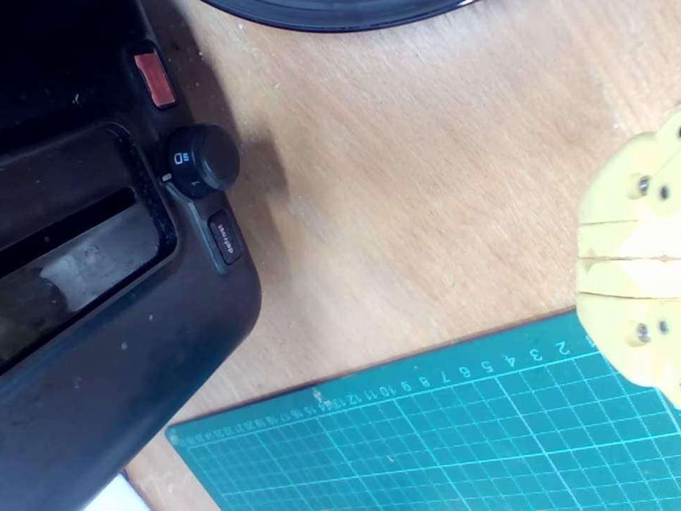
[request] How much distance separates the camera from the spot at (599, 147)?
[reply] 25.0 cm
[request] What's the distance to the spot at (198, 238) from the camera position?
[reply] 28.1 cm
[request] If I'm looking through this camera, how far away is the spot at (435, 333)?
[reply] 33.1 cm
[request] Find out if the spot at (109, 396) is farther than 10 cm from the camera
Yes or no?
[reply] yes
